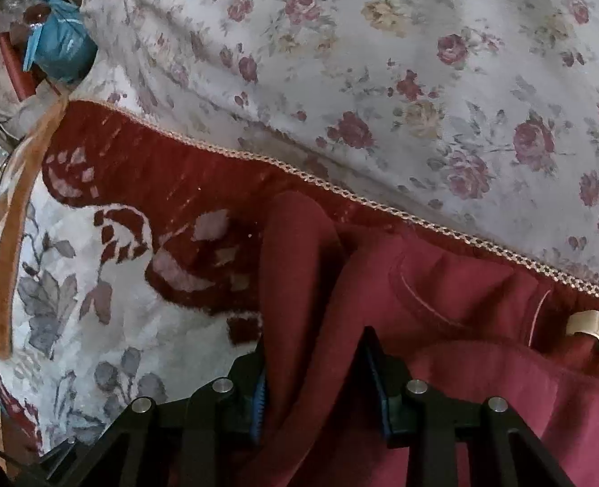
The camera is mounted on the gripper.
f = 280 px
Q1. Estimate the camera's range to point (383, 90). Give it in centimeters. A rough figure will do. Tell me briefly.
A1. The distance between the lens and point (383, 90) is 14 centimeters.

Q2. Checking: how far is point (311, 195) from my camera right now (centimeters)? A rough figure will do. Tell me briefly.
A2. The camera sees point (311, 195) at a depth of 21 centimeters.

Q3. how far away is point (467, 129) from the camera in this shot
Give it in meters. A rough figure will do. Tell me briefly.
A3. Along the camera's viewing axis, point (467, 129) is 0.12 meters out.

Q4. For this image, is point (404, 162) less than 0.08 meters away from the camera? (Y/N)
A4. N

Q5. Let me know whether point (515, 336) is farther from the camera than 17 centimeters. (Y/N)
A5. N

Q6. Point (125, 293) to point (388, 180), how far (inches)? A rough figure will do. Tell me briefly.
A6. Point (125, 293) and point (388, 180) sit about 9 inches from each other.

